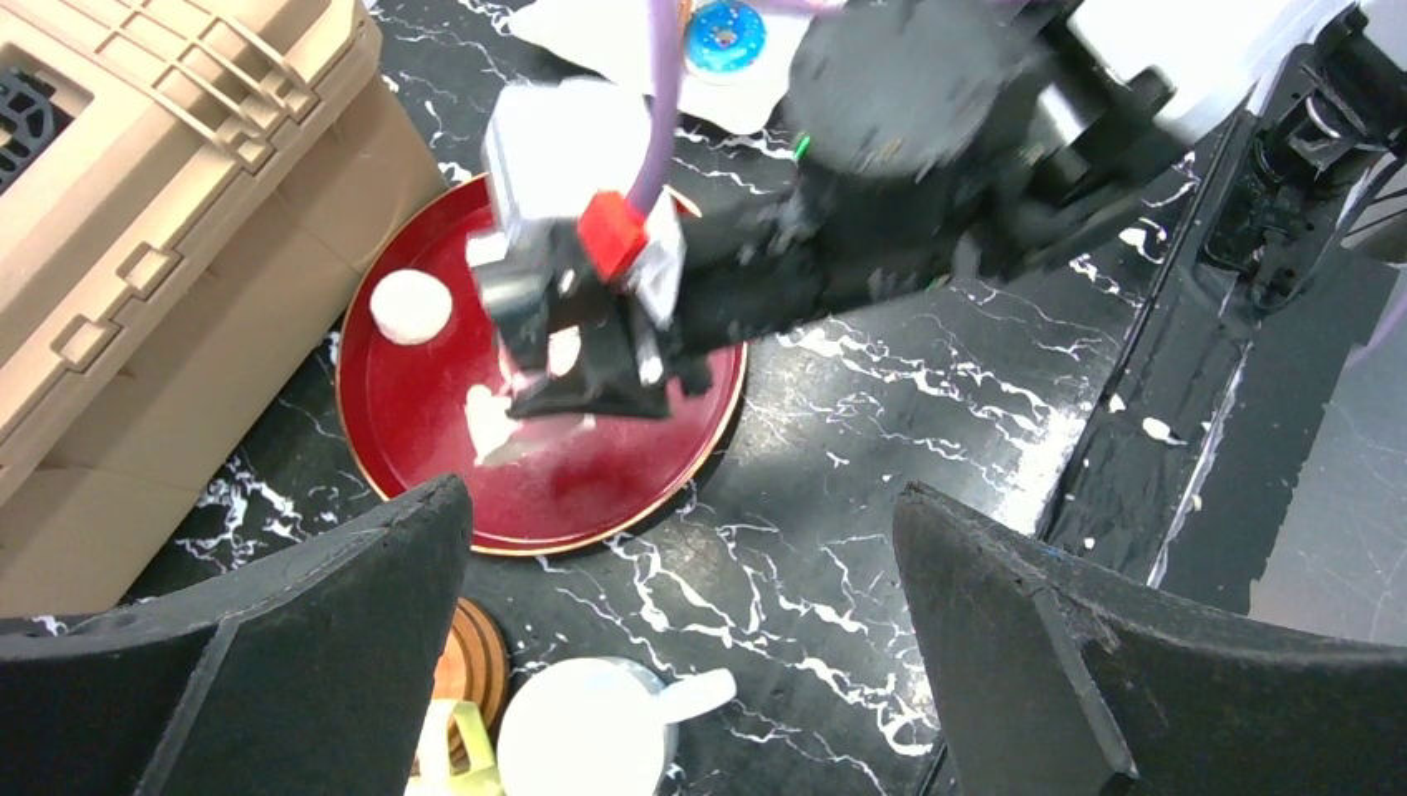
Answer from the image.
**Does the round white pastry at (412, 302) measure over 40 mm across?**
yep

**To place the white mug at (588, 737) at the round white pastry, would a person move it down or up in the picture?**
up

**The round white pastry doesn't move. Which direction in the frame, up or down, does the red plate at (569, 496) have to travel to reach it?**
up

